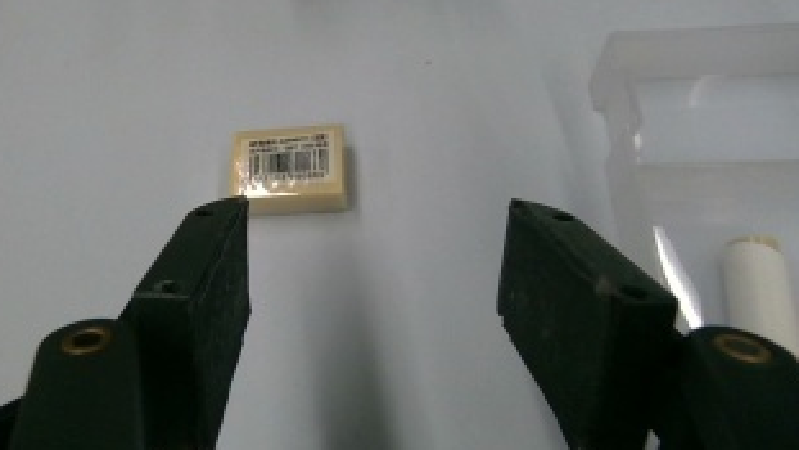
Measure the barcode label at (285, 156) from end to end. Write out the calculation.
Actual size: about 2.4 cm
Endpoints: (247, 156), (330, 156)
Apparent size = 330 - 247 = 83 px
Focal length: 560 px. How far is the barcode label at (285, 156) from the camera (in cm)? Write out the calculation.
Distance from the camera = focal length * actual size / apparent size = 560 * 2.4 / 83 = 16.2 cm
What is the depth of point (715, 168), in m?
0.136
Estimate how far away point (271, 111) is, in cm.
18.3
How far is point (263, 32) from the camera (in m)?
0.199
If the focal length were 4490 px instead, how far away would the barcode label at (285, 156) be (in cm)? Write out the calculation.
Distance from the camera = focal length * actual size / apparent size = 4490 * 2.4 / 83 = 129.8 cm
